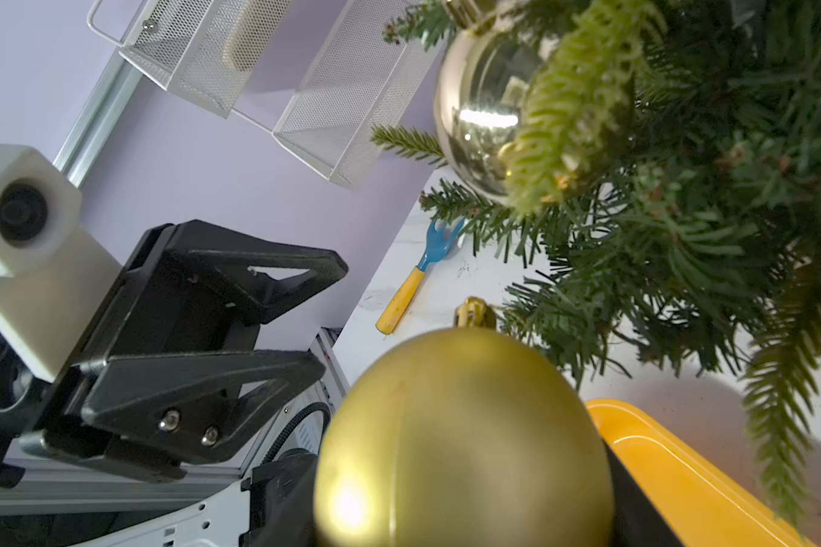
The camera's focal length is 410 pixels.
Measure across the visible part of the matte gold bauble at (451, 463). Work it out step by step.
Real size ≈ 5.2 cm
Endpoints: (319, 463), (607, 463)
Size in the image = 607 - 319 = 288 px
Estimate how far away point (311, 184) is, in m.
0.609
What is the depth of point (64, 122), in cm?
44.8
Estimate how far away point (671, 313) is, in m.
0.129
